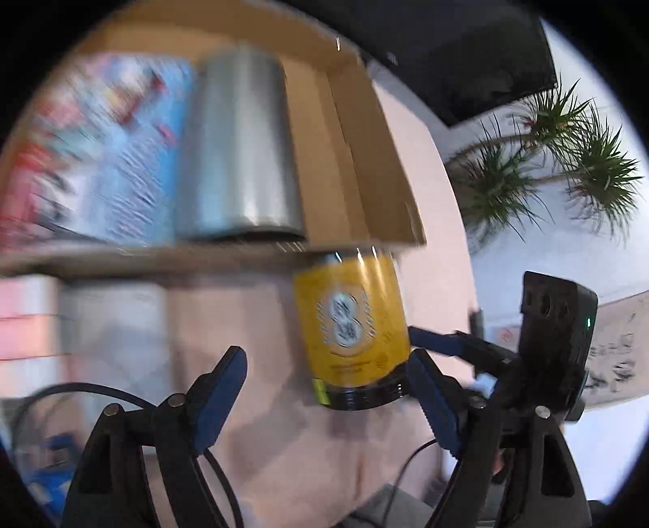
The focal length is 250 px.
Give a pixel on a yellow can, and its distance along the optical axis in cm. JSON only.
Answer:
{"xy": [352, 325], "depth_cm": 14.8}

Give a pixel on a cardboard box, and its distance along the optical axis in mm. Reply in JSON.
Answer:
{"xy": [377, 163], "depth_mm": 267}

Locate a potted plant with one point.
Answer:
(560, 163)

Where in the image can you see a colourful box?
[93, 154]

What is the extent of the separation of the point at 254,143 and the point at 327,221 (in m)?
0.135

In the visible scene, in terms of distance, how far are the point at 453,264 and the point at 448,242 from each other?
0.050 m

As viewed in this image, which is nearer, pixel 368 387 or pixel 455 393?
pixel 455 393

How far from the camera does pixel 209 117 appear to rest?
11.4cm

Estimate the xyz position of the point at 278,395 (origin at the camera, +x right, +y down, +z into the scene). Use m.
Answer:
(-0.037, 0.093, 0.178)

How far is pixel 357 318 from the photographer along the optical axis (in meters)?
0.148

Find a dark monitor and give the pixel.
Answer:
(467, 53)

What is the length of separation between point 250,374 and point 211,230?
11.1 cm

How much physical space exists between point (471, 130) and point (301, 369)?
1.485 metres

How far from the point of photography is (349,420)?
0.721 ft

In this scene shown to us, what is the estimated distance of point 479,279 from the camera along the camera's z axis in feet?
4.944

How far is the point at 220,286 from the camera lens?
0.545 ft

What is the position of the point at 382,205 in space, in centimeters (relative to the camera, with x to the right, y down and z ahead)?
(6.3, -7.8, 26.4)

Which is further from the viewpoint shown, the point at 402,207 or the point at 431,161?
the point at 431,161

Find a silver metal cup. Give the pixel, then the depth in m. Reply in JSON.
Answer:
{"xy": [239, 150], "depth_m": 0.113}

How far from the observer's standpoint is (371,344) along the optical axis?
0.147 meters

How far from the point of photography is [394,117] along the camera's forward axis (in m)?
0.485

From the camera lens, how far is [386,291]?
0.508ft

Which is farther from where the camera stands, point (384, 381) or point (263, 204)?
point (384, 381)
